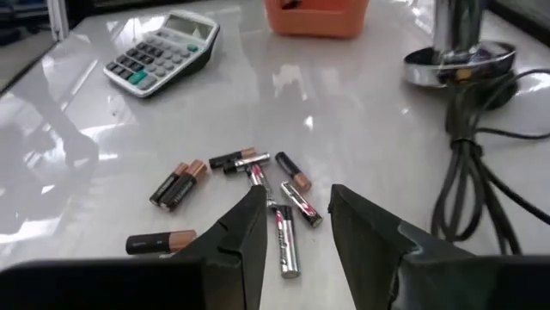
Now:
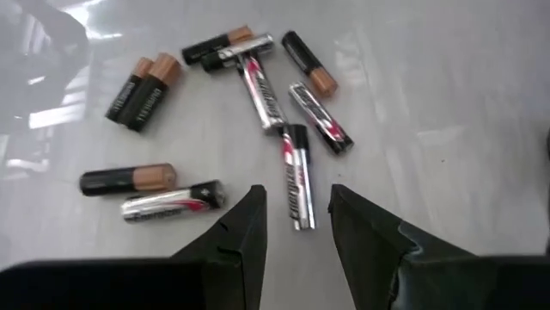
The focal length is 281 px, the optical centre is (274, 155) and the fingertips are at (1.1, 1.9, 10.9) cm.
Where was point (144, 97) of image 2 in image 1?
[181, 186]
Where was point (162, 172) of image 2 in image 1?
[191, 235]
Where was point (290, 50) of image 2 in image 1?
[280, 162]
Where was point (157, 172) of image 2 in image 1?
[188, 234]
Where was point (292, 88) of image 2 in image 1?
[282, 184]
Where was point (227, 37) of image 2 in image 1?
[240, 153]
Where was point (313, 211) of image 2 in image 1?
[296, 261]
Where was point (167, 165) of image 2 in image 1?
[194, 231]
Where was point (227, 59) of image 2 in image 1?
[239, 166]
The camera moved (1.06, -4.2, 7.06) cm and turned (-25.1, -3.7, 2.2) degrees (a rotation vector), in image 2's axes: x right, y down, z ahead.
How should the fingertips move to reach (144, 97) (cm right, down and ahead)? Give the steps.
Match in image 1: (181, 186)
Lens distortion: small
With the camera's turn undone = (181, 186) rotated by (25.1, 3.7, -2.2) degrees = (196, 63)
Parallax in x = 196 - 144 = 52 px
Pixels from centre = 196 - 274 = -78 px
Depth = (focal length · move right - pixels from centre · move ahead) / parallax = (281 · 1.06 - (-78) · 7.06) / 52 = (297.86 - (-550.68)) / 52 = 848.54 / 52 = 16.3 cm
Right of the camera = (x - centre x) · depth / focal length = (144 - 274) · 16.3 / 281 = -7.5 cm
Down from the camera = (y - centre y) · depth / focal length = (97 - 155) · 16.3 / 281 = -3.4 cm
From the fingertips = (right, down, depth) - fingertips = (-7.5, -3.4, 16.3) - (1.1, 1.9, 10.9) = (-8.6, -5.3, 5.4) cm
Between the fingers? no
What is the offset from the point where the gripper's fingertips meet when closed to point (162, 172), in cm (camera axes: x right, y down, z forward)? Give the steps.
Match in image 1: (191, 235)
Lens distortion: small
With the camera's turn undone = (191, 235) rotated by (25.1, 3.7, -2.2) degrees = (213, 112)
Parallax in y = 112 - 172 = -60 px
Pixels from centre = 112 - 155 = -43 px
Depth = (focal length · move down - pixels from centre · move ahead) / parallax = (281 · (-4.2) - (-43) · 7.06) / (-60) = (-1180.2 - (-303.58)) / (-60) = -876.62 / (-60) = 14.6 cm
Right of the camera = (x - centre x) · depth / focal length = (162 - 274) · 14.6 / 281 = -5.8 cm
Down from the camera = (y - centre y) · depth / focal length = (172 - 155) · 14.6 / 281 = 0.9 cm
From the fingertips = (right, down, depth) - fingertips = (-5.8, 0.9, 14.6) - (1.1, 1.9, 10.9) = (-6.9, -1.0, 3.7) cm
Between the fingers? no
